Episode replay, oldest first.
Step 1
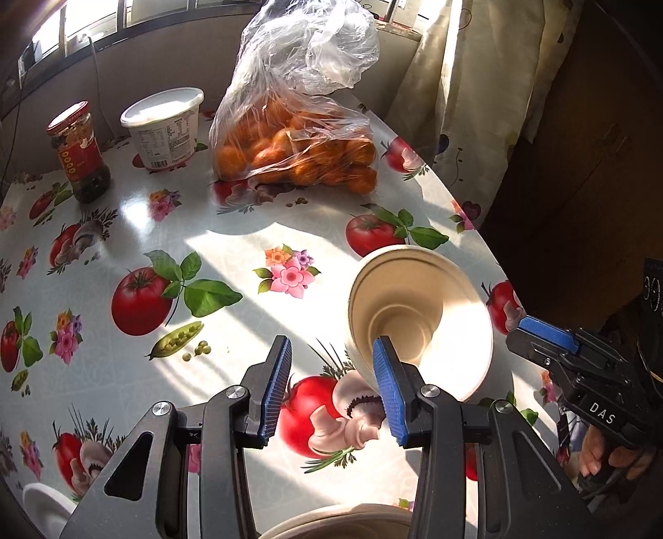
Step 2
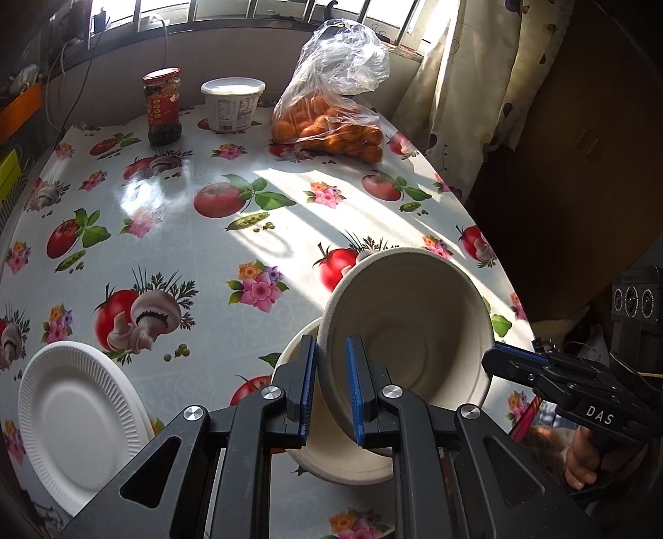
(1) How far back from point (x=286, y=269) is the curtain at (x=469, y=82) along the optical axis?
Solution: 126 mm.
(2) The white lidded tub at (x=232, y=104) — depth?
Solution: 335 mm.
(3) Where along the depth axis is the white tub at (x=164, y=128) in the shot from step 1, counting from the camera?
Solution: 217 mm.
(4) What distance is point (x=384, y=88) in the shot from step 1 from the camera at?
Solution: 492 mm.
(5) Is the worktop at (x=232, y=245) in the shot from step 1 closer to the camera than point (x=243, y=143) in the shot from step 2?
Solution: Yes.
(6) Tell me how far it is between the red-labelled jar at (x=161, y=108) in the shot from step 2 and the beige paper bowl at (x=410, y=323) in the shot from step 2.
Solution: 461 mm.
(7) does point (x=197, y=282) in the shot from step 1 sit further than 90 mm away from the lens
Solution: Yes.
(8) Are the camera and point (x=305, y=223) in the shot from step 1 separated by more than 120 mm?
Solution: Yes.
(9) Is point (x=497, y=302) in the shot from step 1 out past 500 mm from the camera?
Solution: No.
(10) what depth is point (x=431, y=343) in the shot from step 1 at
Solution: 213 mm.
